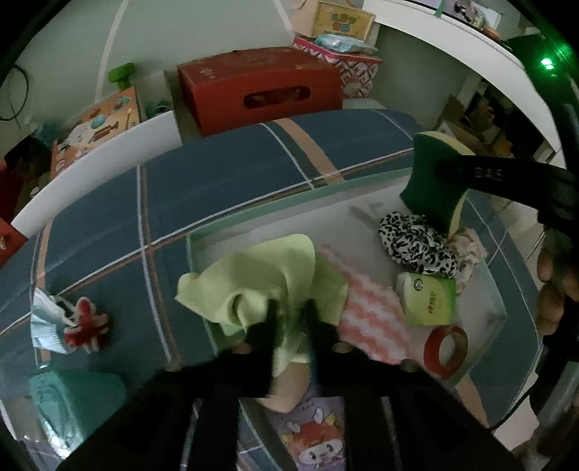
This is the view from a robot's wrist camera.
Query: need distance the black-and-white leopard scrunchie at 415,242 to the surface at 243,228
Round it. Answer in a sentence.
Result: Taking depth into account, the black-and-white leopard scrunchie at 415,242 and the surface at 243,228 are 0.16 m apart.
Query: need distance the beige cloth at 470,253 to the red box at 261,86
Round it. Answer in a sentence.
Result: Taking depth into account, the beige cloth at 470,253 and the red box at 261,86 are 0.44 m apart.
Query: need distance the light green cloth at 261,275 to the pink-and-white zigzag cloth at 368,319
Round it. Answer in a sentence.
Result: Taking depth into account, the light green cloth at 261,275 and the pink-and-white zigzag cloth at 368,319 are 0.09 m apart.
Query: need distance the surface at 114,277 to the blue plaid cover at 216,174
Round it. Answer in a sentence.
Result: Taking depth into account, the surface at 114,277 and the blue plaid cover at 216,174 are 0.17 m apart.
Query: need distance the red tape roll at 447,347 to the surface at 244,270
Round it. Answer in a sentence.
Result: Taking depth into account, the red tape roll at 447,347 and the surface at 244,270 are 0.22 m apart.
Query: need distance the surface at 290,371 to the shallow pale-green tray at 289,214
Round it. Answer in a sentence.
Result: Taking depth into account, the surface at 290,371 and the shallow pale-green tray at 289,214 are 0.15 m apart.
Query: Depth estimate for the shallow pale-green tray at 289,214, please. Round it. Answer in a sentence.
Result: Along the camera's viewing axis, the shallow pale-green tray at 289,214 is 0.22 m out.
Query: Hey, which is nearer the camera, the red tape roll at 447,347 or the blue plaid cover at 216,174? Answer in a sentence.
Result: For the red tape roll at 447,347 versus the blue plaid cover at 216,174, closer to the camera is the red tape roll.
